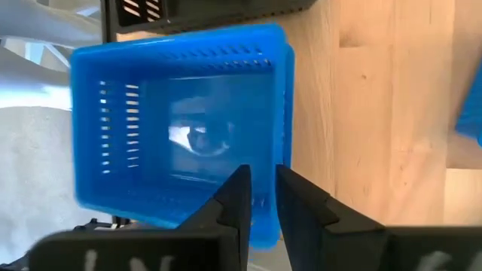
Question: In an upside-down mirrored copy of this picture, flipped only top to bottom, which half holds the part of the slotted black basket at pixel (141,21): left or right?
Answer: left

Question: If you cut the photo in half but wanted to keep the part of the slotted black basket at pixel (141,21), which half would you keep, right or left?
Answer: left

